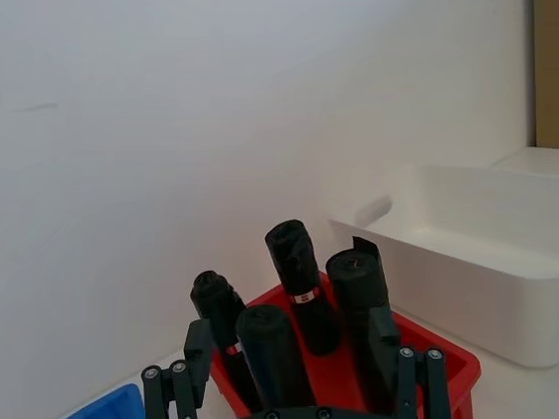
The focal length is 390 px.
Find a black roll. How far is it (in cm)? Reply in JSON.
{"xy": [288, 241], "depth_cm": 38.9}
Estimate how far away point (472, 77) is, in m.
0.714
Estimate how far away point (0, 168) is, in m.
0.405
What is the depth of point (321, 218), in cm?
61.6
